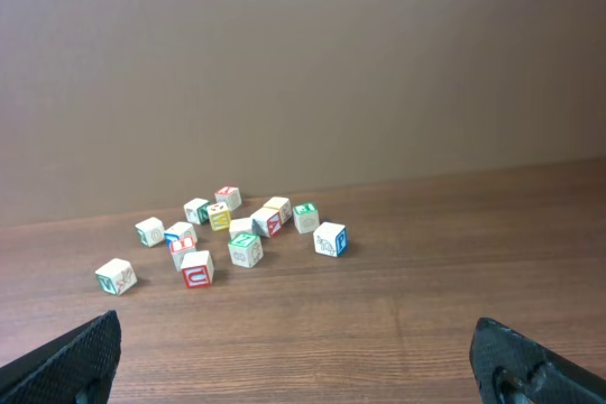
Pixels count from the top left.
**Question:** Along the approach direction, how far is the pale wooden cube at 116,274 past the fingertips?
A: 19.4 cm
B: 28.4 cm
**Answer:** B

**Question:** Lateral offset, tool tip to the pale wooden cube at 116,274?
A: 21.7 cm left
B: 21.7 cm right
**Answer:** A

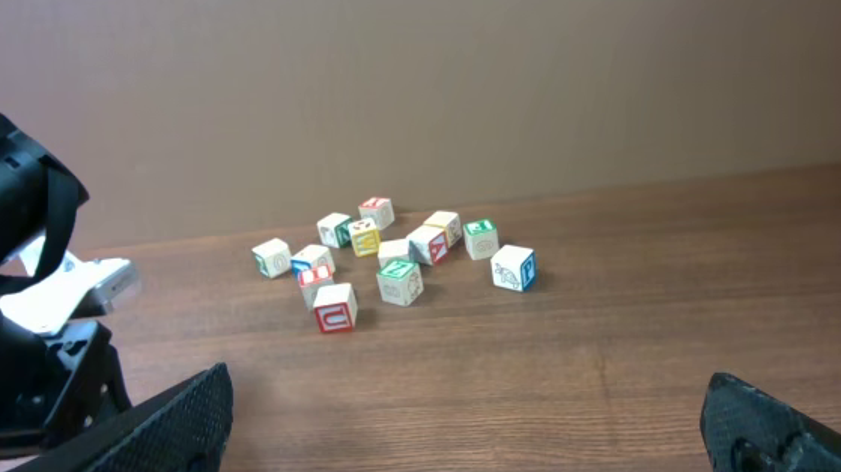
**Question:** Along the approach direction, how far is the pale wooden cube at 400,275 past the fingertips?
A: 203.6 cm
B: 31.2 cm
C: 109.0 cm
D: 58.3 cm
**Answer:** B

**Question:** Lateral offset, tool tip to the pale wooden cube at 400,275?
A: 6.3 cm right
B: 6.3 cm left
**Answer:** B

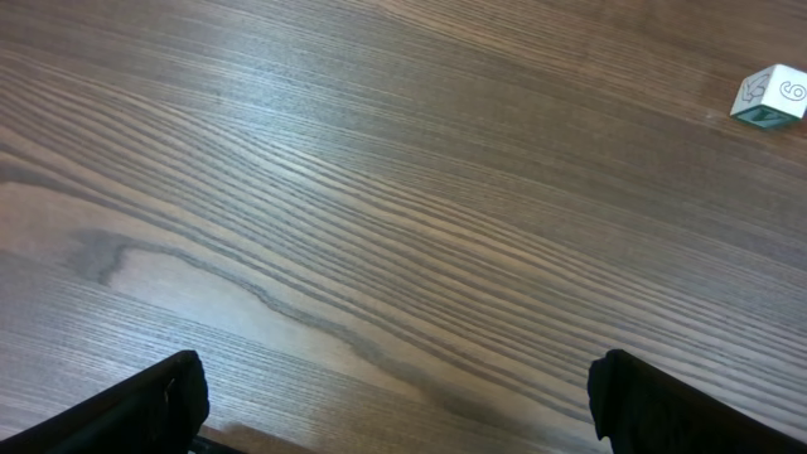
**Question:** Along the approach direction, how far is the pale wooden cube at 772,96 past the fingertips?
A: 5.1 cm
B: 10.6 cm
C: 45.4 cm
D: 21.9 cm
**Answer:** D

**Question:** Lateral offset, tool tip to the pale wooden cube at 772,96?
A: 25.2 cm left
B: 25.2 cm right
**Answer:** B

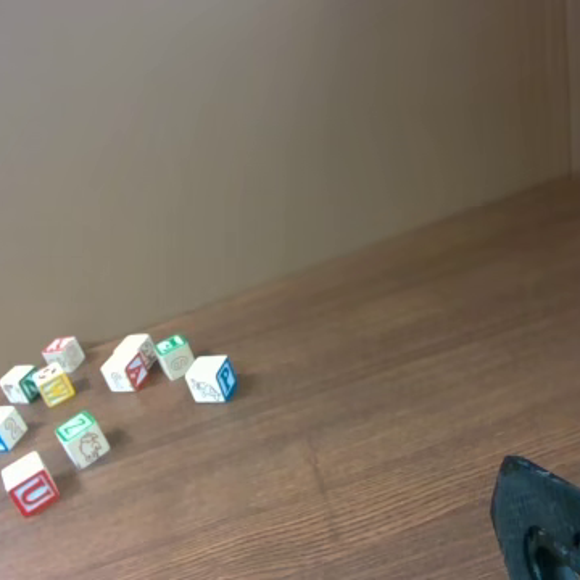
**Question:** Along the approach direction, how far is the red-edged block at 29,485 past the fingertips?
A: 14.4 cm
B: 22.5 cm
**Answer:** B

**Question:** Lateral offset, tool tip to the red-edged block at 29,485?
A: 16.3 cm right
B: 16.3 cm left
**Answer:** B

